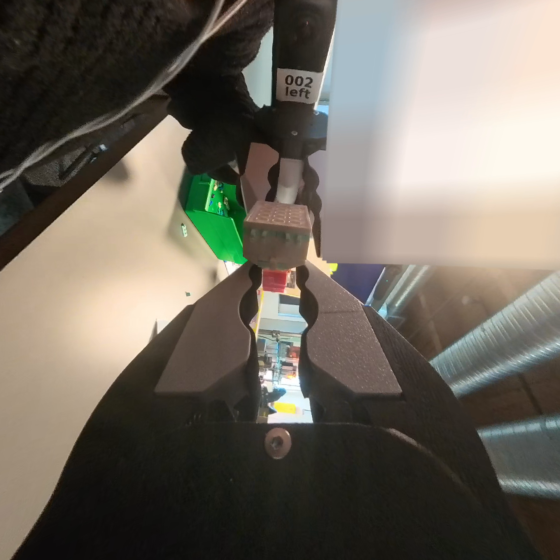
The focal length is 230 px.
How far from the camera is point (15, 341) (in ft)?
0.648

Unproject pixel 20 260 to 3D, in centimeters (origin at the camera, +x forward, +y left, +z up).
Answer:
(19.6, 21.6, 1.6)

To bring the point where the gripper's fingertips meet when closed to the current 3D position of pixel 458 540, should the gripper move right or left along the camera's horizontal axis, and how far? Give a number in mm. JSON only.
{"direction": "right", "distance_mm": 29}

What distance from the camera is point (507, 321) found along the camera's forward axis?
182.0cm

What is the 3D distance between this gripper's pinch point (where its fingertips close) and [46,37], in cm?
12.6

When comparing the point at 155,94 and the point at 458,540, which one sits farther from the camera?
the point at 155,94

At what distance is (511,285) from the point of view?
232.3 cm

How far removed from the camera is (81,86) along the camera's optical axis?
0.100 m

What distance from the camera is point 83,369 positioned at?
10.52 inches

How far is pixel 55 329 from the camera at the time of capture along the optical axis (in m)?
0.231

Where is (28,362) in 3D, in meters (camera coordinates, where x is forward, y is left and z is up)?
(0.209, 0.224, -0.073)

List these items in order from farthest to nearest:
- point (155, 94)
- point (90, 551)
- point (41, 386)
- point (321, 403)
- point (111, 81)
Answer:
point (155, 94) > point (41, 386) > point (111, 81) > point (321, 403) > point (90, 551)

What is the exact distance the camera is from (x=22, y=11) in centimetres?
6.6

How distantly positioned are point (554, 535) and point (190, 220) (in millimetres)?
3729

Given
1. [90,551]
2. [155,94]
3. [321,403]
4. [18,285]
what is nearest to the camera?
[90,551]

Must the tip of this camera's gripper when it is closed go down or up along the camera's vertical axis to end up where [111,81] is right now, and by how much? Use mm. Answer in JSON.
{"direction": "up", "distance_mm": 78}

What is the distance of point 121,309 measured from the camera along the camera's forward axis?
1.048 ft

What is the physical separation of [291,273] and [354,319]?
0.553 m

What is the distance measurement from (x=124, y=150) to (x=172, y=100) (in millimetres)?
88

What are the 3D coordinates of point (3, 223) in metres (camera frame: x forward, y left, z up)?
(0.700, 0.822, 0.169)

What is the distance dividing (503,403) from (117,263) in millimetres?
3736

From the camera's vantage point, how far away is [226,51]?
23.6cm

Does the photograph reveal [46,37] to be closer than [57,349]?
Yes

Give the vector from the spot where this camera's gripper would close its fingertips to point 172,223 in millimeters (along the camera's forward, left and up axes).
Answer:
(277, 196, 90)

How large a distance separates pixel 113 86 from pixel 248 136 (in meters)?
0.100

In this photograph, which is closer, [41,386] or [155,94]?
[41,386]

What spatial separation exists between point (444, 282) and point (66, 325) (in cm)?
395.5
